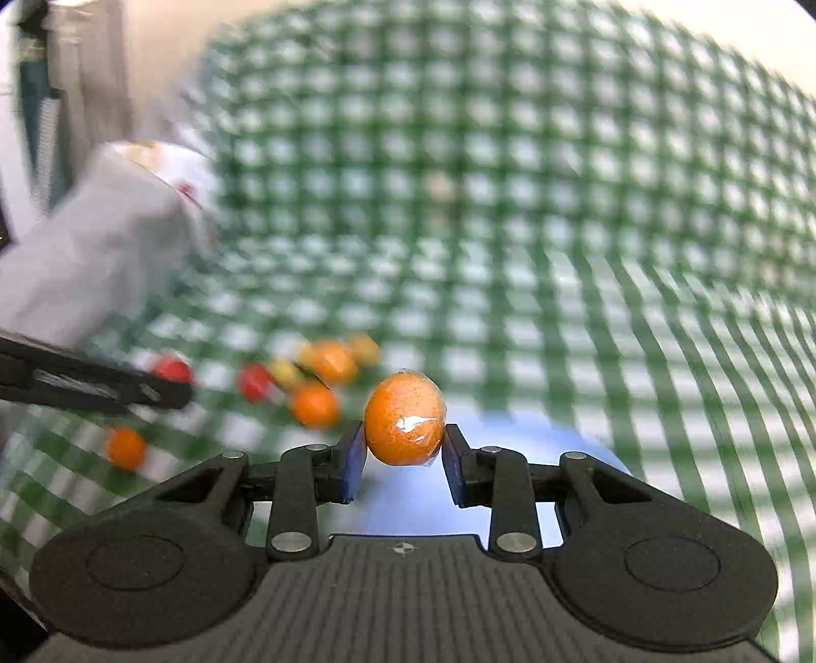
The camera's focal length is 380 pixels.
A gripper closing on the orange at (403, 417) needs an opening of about 30 millimetres.
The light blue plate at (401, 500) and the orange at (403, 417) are 146 millimetres apart.
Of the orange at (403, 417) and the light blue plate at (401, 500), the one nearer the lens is the orange.
